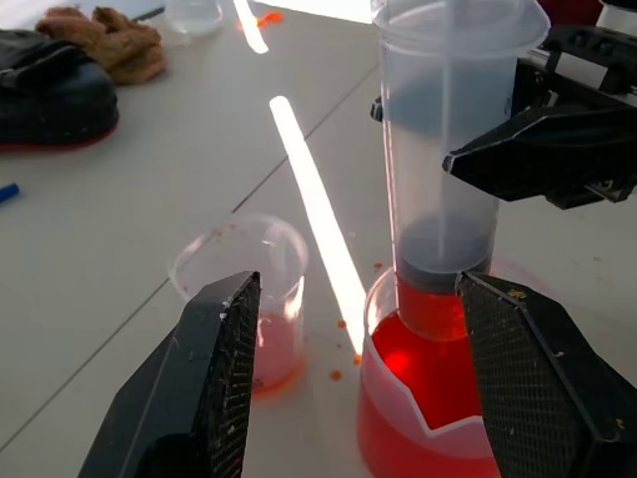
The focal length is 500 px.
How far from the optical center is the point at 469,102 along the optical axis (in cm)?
14.6

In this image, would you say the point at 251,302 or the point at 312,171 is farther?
the point at 312,171

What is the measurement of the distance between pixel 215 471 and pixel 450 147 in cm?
12.2

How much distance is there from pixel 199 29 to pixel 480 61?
0.719m

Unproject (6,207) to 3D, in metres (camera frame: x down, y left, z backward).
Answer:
(-0.030, 0.301, -0.470)

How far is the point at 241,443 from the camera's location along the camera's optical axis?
7.7cm

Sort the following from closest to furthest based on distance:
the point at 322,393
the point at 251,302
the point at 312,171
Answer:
the point at 251,302 → the point at 322,393 → the point at 312,171

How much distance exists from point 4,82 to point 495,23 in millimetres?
489

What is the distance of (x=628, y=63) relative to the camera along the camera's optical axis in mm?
164

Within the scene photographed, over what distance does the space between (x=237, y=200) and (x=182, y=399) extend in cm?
41.5

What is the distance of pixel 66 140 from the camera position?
1.710 ft

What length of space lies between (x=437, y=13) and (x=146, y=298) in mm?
311

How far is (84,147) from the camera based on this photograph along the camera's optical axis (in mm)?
549

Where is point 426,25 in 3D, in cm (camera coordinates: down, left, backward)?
(-5.8, -2.9, -13.5)

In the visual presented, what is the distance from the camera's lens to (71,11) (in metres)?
0.623

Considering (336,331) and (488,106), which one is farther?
(336,331)

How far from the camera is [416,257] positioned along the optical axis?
0.601 ft

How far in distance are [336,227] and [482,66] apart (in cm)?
30.2

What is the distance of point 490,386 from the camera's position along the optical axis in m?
0.089

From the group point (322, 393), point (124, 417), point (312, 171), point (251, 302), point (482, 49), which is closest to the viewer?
point (124, 417)

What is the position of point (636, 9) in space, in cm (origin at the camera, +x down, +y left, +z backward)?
(-8.0, -11.1, -17.2)

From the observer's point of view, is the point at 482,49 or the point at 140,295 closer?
the point at 482,49

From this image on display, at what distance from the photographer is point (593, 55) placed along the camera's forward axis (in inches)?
6.70
